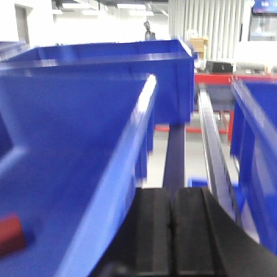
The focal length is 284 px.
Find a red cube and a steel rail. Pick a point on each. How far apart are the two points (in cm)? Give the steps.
Red cube: at (5, 235), depth ≈ 35.2 cm
Steel rail: at (213, 150), depth ≈ 67.0 cm
Offset across the image ≈ 31.5 cm
Depth offset = 67.0 - 35.2 = 31.8 cm
Total distance = √(offset across the image² + depth offset²) = √(31.5² + 31.8²) = 44.8 cm
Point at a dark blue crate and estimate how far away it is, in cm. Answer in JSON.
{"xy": [61, 145], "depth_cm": 60.7}
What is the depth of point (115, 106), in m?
0.57
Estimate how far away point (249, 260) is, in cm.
6.9
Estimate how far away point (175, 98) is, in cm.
69.3
